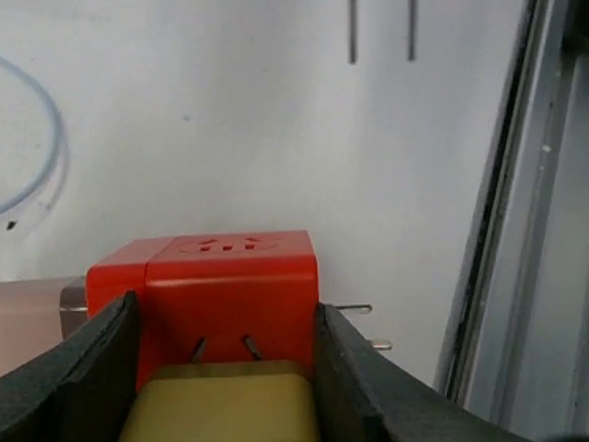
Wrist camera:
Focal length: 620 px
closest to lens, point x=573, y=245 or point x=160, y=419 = point x=160, y=419
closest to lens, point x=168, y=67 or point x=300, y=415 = point x=300, y=415
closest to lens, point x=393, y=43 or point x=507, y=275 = point x=507, y=275
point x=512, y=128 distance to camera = 11.8 inches
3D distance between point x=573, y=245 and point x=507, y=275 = 1.4 inches
